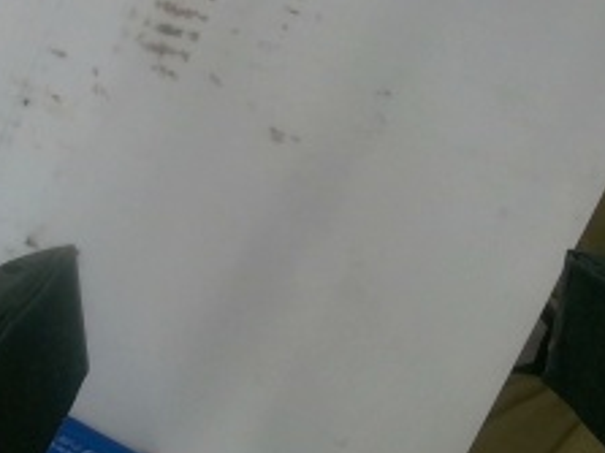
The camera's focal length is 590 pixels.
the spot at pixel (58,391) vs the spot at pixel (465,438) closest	spot at pixel (58,391)
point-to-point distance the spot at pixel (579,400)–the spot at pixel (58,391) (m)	0.081
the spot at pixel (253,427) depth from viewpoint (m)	0.310
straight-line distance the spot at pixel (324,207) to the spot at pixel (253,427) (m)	0.122
